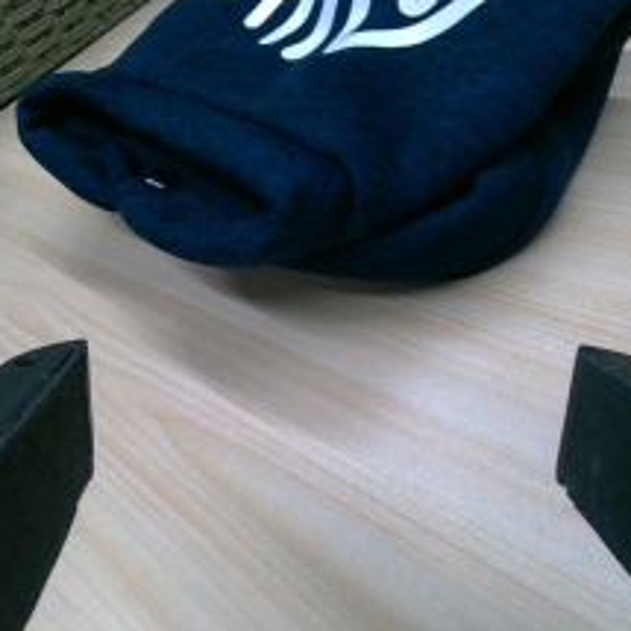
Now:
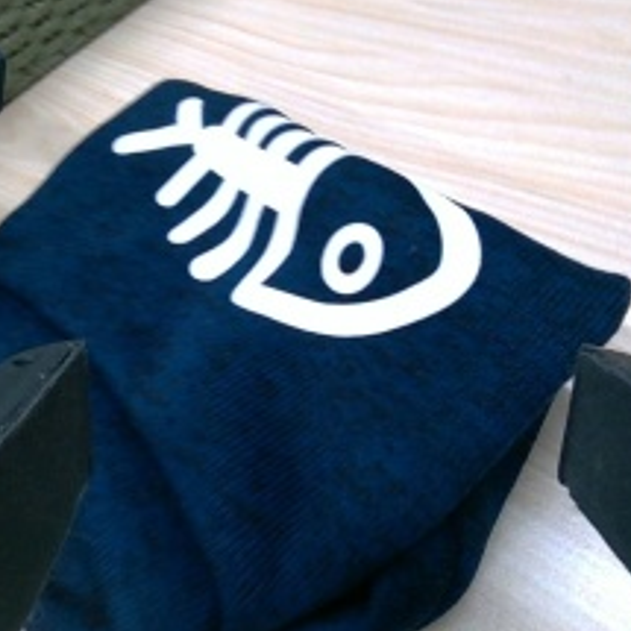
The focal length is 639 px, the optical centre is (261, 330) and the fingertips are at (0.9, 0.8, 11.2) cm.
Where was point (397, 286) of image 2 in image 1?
out of view
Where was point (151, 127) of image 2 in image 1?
out of view
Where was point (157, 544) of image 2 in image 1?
[290, 149]
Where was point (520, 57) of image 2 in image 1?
out of view
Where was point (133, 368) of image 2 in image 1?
[246, 93]
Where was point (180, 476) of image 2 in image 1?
[300, 121]
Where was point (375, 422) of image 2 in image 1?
[459, 76]
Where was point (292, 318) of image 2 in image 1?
[379, 42]
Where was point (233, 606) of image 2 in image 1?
[362, 177]
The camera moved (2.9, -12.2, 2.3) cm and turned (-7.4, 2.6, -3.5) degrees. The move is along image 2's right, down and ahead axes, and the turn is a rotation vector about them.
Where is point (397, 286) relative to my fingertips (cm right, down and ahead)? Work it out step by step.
Same point in image 1: out of view, so can't triangulate
Depth ≈ 17.0 cm
Right of the camera = (x - centre x) · depth / focal length = (397 - 261) · 17.0 / 639 = 3.6 cm
Down from the camera = (y - centre y) · depth / focal length = (286 - 330) · 17.0 / 639 = -1.2 cm
From the fingertips = (right, down, depth) - fingertips = (3.6, -1.2, 17.0) - (0.9, 0.8, 11.2) = (2.7, -2.0, 5.8) cm
Would the fingertips close on that exact spot? no
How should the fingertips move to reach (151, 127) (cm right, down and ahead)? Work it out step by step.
Same point in image 1: out of view, so can't triangulate
Depth ≈ 24.7 cm
Right of the camera = (x - centre x) · depth / focal length = (151 - 261) · 24.7 / 639 = -4.3 cm
Down from the camera = (y - centre y) · depth / focal length = (127 - 330) · 24.7 / 639 = -7.8 cm
From the fingertips = (right, down, depth) - fingertips = (-4.3, -7.8, 24.7) - (0.9, 0.8, 11.2) = (-5.2, -8.6, 13.5) cm
Would the fingertips close on that exact spot? no
